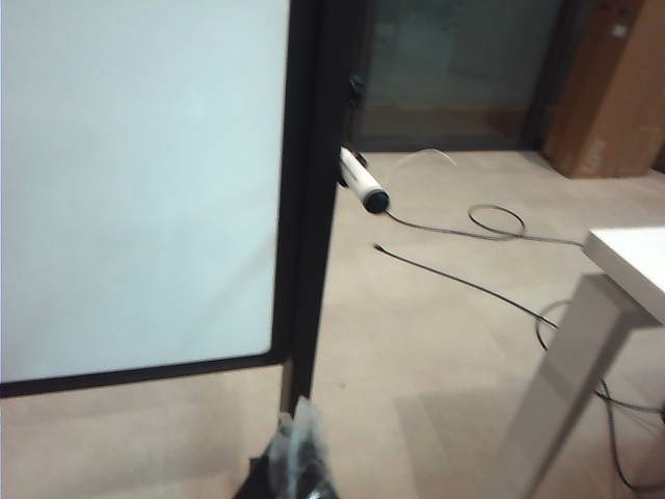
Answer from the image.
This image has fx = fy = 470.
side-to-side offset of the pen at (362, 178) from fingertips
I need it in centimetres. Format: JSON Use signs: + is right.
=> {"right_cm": 1.9}
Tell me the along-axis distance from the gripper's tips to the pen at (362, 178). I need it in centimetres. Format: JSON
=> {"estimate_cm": 20.0}
